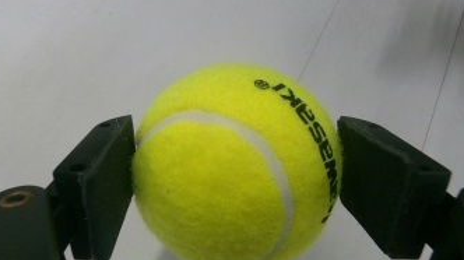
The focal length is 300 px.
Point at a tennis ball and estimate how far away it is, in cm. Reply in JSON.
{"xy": [236, 160], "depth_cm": 8.2}
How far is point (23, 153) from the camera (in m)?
0.171
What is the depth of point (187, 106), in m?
0.090
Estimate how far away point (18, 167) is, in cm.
16.7
